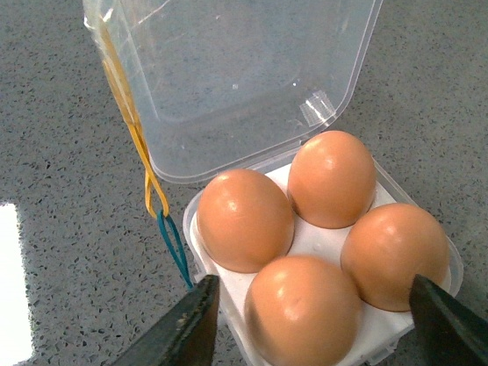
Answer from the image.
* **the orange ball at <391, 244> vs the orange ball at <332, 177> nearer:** The orange ball at <391, 244>.
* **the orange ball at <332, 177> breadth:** 3.9cm.
